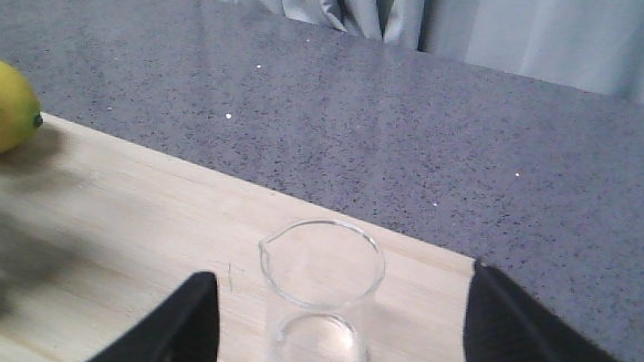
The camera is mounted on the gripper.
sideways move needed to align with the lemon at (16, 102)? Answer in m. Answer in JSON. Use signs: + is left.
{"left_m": 0.197}
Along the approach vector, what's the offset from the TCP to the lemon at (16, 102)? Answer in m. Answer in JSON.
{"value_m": 0.222}
